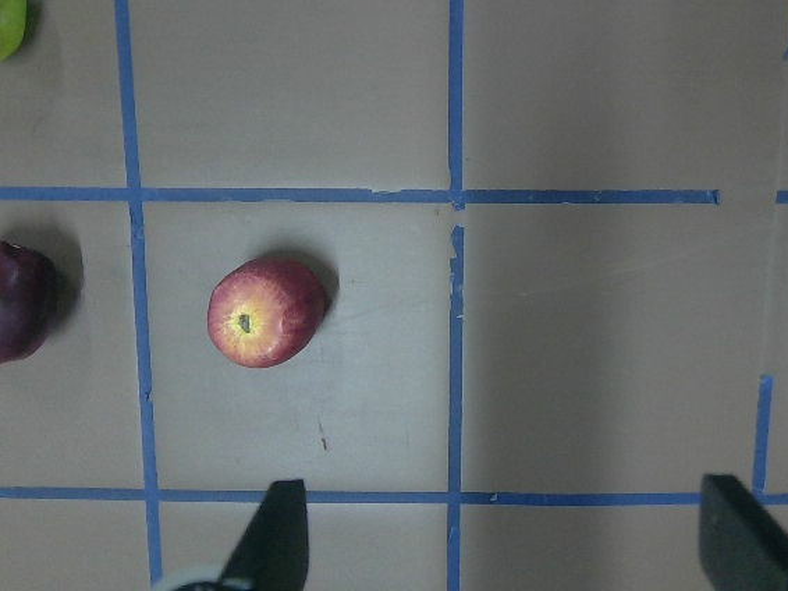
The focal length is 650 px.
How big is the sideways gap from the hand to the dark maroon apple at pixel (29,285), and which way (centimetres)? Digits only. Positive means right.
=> -30.2
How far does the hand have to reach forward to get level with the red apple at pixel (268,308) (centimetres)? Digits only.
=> 26.3
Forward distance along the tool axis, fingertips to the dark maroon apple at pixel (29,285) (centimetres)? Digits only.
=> 28.2
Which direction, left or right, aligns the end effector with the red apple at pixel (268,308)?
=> left
